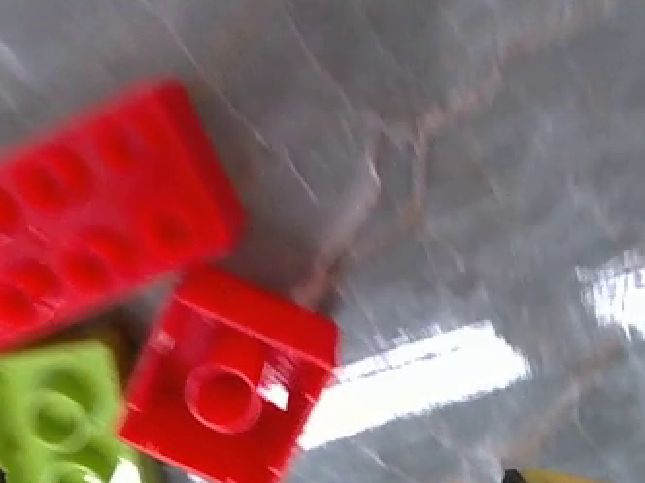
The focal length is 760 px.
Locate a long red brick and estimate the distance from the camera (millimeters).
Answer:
(53, 225), 132 millimeters

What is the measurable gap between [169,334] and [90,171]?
0.032 metres

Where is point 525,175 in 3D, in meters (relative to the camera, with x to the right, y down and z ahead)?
(0.037, -0.012, 0.146)

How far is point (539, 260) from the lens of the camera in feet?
0.491

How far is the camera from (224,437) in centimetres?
14.1

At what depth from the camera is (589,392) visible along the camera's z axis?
156mm

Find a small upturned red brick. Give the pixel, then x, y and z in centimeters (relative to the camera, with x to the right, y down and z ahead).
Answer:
[228,385], at (-1.7, 2.6, 13.9)

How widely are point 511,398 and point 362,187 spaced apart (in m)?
0.053

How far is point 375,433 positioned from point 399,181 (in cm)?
5.3

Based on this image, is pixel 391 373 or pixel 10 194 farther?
pixel 391 373

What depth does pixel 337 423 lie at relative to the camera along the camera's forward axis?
0.161 meters

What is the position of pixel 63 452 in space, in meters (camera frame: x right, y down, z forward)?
(-0.053, 0.043, 0.152)

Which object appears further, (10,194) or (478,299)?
(478,299)

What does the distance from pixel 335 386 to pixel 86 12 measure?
90 mm

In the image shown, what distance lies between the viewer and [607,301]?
15.1 cm

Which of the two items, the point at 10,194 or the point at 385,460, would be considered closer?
the point at 10,194

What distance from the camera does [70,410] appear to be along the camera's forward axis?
15.0 centimetres

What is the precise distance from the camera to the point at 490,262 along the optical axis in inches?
5.91

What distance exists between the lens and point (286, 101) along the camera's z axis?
5.67 inches
